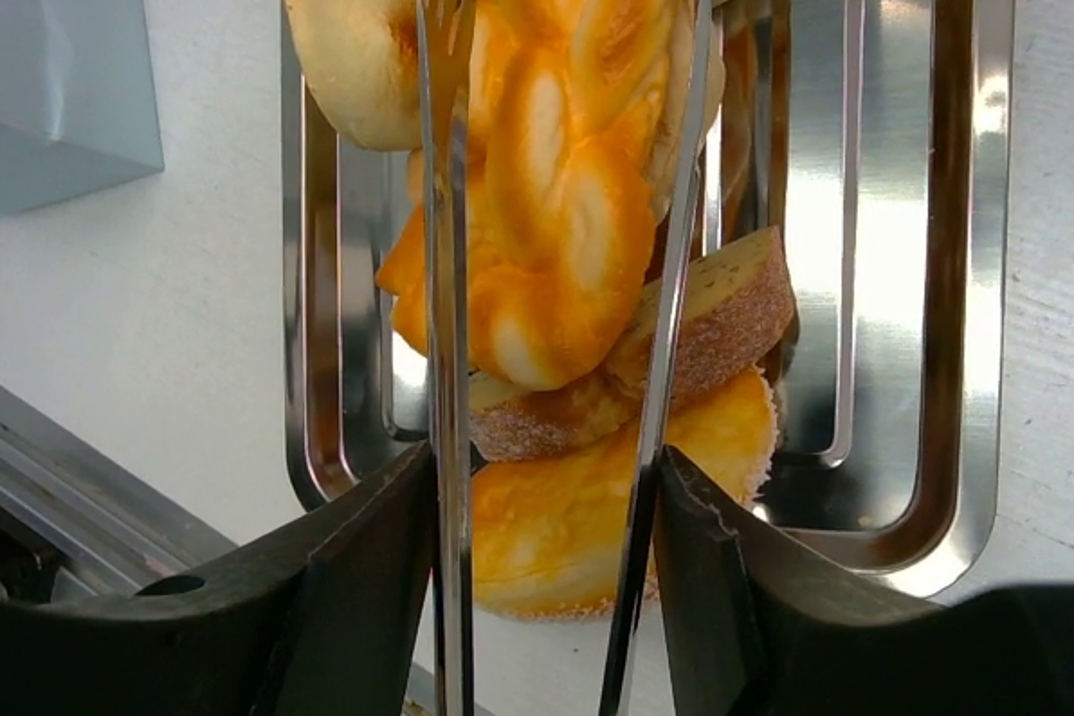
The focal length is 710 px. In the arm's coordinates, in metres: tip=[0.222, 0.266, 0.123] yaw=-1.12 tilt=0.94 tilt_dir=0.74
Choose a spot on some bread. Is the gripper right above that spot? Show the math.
Bread: at (548, 516)
Going straight down, the gripper lands at: (622, 442)
Gap right in the image ≈ -0.019 m
Gap up in the image ≈ -0.022 m
Image right, in the arm's axes = (cos(yaw), sin(yaw)) = (cos(-1.12), sin(-1.12)) = (0.436, -0.900)
Image up, in the arm's axes = (-sin(yaw), cos(yaw)) = (0.900, 0.436)
Move = gap right × image right + gap up × image up = -0.019 × (0.436, -0.900) + (-0.022) × (0.900, 0.436) = (-0.028, 0.008) m
Goal = tip + move = (0.222, 0.266) + (-0.028, 0.008) = (0.194, 0.274) m
Distance to move = √((-0.028)² + 0.008²) = 0.029 m
Lined up (within 0.02 m)? 0.029 ≥ 0.02, so no
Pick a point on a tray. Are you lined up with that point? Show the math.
Tray: at (876, 156)
Going straight down, the gripper lands at: (622, 442)
Gap right in the image ≈ 0.068 m
Gap up in the image ≈ 0.090 m
Image right, in the arm's axes = (cos(yaw), sin(yaw)) = (cos(-1.12), sin(-1.12)) = (0.436, -0.900)
Image up, in the arm's axes = (-sin(yaw), cos(yaw)) = (0.900, 0.436)
Move = gap right × image right + gap up × image up = 0.068 × (0.436, -0.900) + 0.090 × (0.900, 0.436) = (0.111, -0.022) m
Goal = tip + move = (0.222, 0.266) + (0.111, -0.022) = (0.333, 0.244) m
Distance to move = √(0.111² + (-0.022)²) = 0.113 m
Lined up (within 0.02 m)? 0.113 ≥ 0.02, so no
